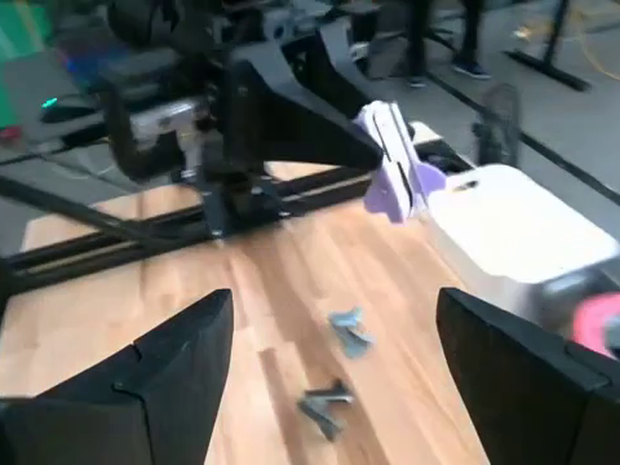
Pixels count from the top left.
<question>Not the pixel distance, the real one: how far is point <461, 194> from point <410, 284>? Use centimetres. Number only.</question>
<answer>15.7</answer>
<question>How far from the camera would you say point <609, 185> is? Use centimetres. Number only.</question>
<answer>205.0</answer>
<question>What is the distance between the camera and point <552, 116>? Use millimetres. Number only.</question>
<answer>2597</answer>
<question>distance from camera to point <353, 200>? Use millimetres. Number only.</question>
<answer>692</answer>
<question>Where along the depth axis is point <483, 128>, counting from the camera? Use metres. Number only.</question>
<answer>1.577</answer>
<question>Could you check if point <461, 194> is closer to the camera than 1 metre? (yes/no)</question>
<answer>Yes</answer>
